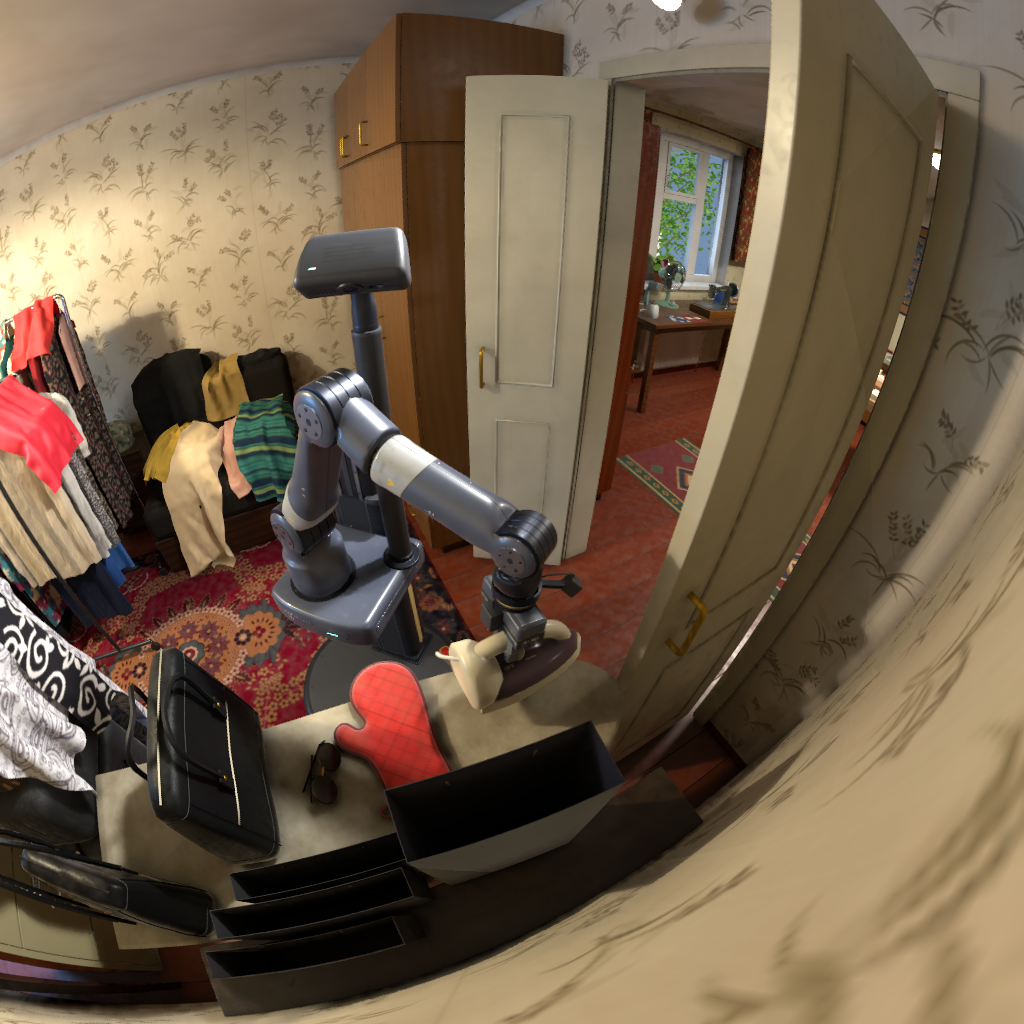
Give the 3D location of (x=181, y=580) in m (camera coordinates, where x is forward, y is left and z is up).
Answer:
(2.012, 1.784, -0.370)

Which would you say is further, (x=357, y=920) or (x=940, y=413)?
(x=940, y=413)

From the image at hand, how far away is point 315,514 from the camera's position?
0.779 meters

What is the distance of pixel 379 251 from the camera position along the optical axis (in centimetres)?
56.7

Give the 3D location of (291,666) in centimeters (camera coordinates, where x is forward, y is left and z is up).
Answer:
(171.4, 93.4, -65.4)

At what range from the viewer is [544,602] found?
2.044m

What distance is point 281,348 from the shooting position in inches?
94.31

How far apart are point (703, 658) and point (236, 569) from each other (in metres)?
2.201

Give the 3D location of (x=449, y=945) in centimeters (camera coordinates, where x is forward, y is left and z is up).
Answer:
(46.0, 9.3, -64.3)

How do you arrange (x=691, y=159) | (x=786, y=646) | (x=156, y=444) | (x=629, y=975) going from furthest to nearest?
(x=691, y=159), (x=156, y=444), (x=786, y=646), (x=629, y=975)

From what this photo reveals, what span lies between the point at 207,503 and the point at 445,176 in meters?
1.789

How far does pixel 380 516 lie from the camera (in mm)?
1085

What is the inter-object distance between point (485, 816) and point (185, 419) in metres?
2.590

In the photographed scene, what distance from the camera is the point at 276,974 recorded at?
37.3cm

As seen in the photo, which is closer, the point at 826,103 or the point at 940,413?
the point at 826,103

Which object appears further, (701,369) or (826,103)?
(701,369)

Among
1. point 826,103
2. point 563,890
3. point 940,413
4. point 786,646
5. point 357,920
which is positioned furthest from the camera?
point 786,646

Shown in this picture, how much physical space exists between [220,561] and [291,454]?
748 mm

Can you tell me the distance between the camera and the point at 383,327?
183.3 cm

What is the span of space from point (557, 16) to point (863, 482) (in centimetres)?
180.6

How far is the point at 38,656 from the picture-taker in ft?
1.724

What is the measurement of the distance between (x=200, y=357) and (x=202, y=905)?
8.260 feet

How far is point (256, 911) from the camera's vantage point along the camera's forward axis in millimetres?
379
